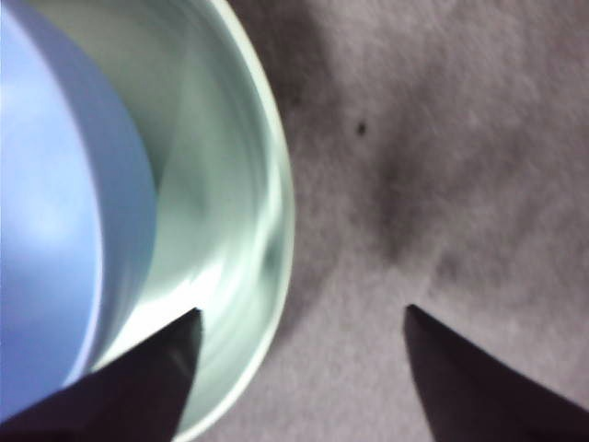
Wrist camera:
Prompt: Let me know whether the bowl located at (47, 231) is farther from the camera than 0.1 meters.
Response: Yes

Prompt: Where along the depth axis is the spot at (460, 87), counting from the camera?
Response: 0.127 meters

Prompt: How far is the bowl located at (47, 231) from the desk located at (442, 139)?
Response: 0.154 meters

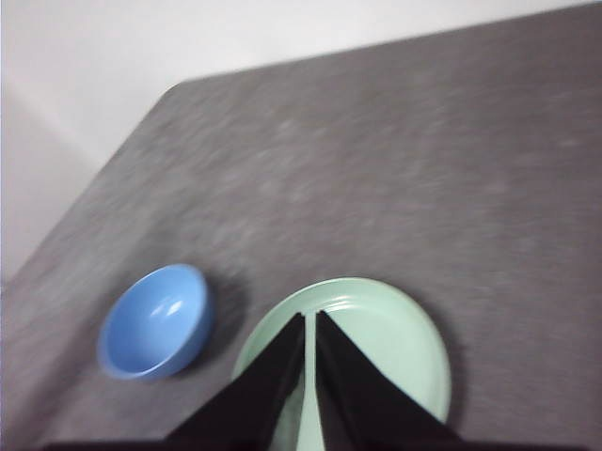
Prompt: Let me know whether the bowl located at (154, 318) is farther from the camera than 1 meter.
Response: No

Prompt: Where along the depth axis is the plate located at (395, 344), counting from the camera?
Response: 0.395 meters

Prompt: How far is the spot at (150, 192) from the spot at (234, 332)?
Response: 0.386 meters

